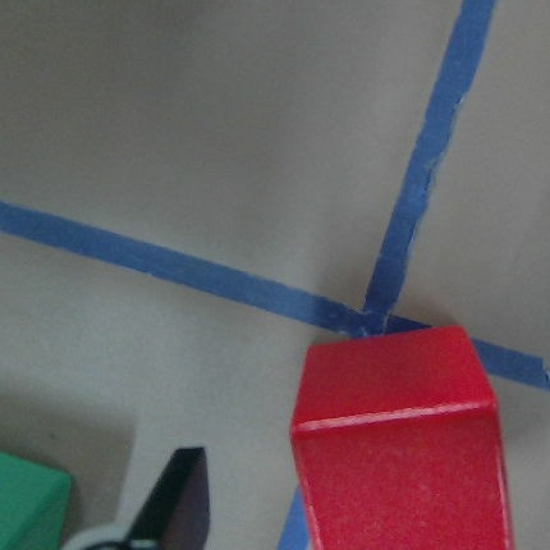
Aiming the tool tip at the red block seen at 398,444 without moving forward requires 0.2 cm to the right and 1.3 cm up.
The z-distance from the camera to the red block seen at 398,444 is 14.0 cm.
